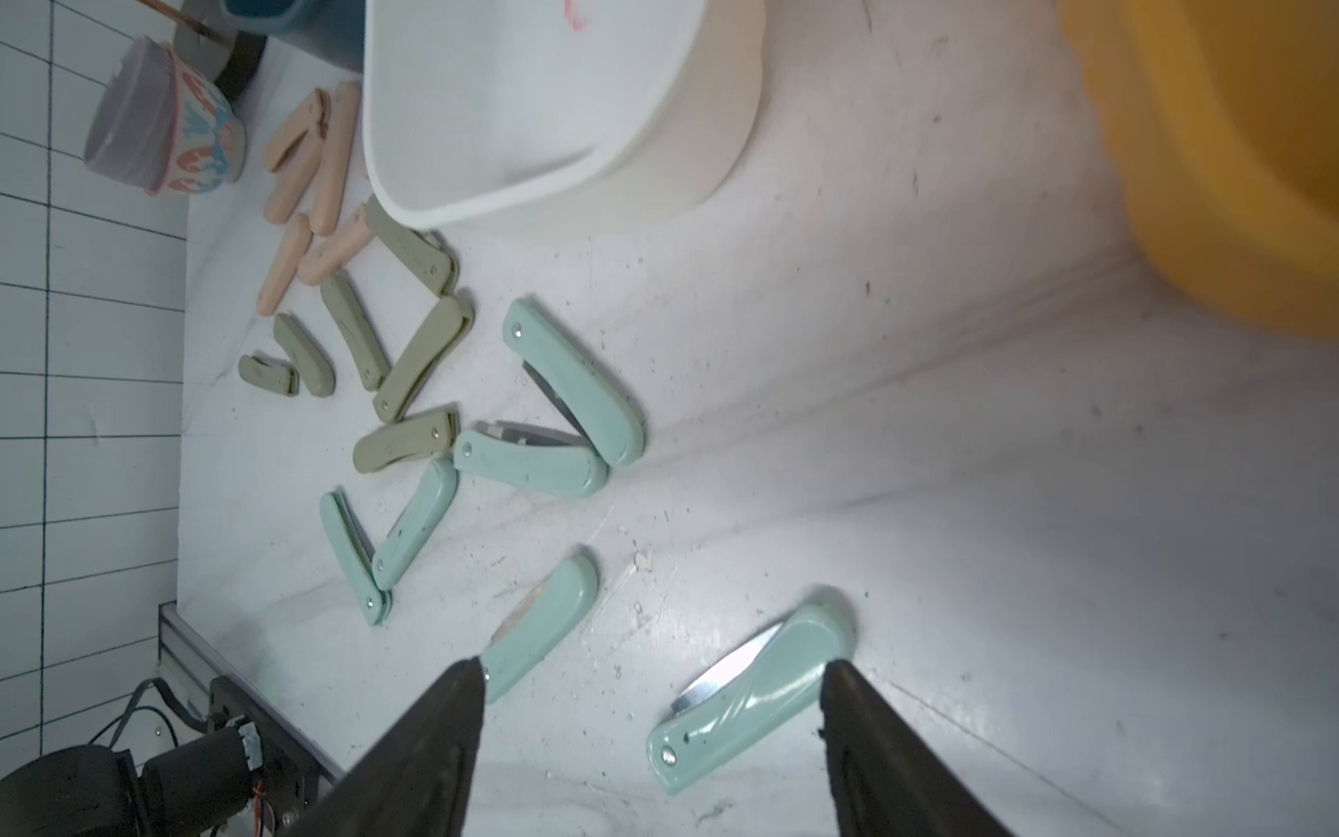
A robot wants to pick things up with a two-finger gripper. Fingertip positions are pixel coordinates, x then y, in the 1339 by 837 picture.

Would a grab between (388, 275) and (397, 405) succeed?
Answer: No

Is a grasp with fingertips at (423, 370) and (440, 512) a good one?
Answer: No

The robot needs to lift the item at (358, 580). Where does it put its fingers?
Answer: [[394, 350], [405, 483]]

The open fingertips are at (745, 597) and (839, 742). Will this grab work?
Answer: Yes

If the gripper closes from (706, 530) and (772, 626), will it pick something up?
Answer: No

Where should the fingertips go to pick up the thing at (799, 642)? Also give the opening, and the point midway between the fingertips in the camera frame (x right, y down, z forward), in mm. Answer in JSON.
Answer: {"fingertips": [[696, 652], [773, 785]], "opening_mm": 47, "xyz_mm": [29, 101, 170]}

